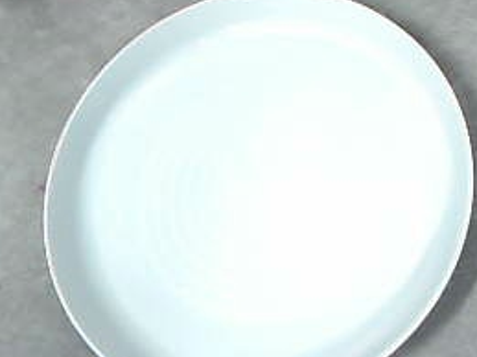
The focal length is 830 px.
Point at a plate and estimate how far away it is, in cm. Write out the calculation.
Position in the image: (260, 192)
Endpoints: (45, 200), (470, 200)
Size in pixels = 470 - 45 = 425 px
True size ≈ 18.5 cm
Depth = focal length × true size / size in pixels = 830 × 18.5 / 425 = 36.1 cm
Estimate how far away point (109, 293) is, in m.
0.36
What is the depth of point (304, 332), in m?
0.33
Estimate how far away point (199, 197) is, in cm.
36.9
